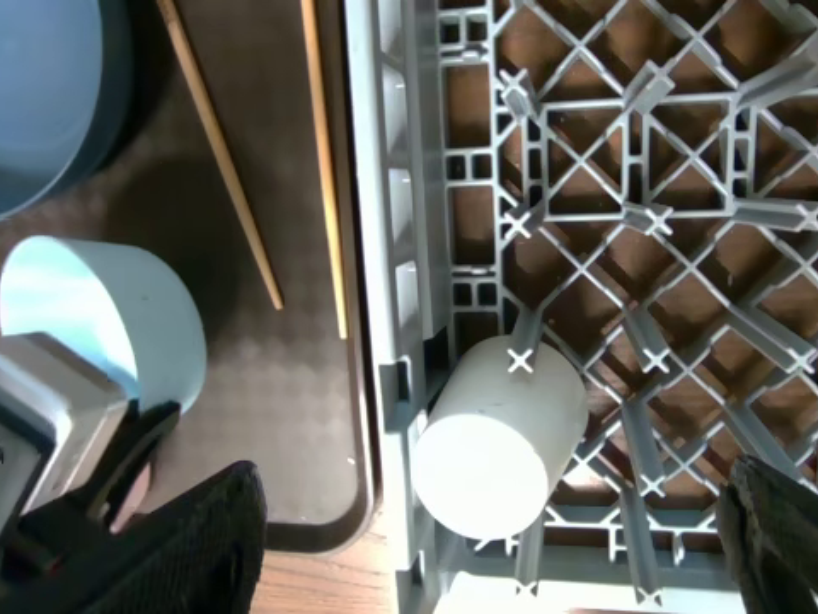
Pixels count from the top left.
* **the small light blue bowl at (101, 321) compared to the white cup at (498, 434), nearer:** white cup
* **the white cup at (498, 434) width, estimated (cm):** 6
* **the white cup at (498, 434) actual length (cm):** 10
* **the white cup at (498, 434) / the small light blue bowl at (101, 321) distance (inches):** 8
